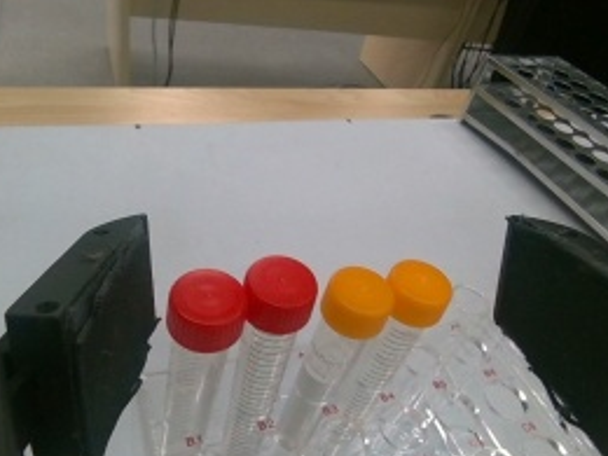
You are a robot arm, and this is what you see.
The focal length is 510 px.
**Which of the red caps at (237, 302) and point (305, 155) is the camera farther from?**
point (305, 155)

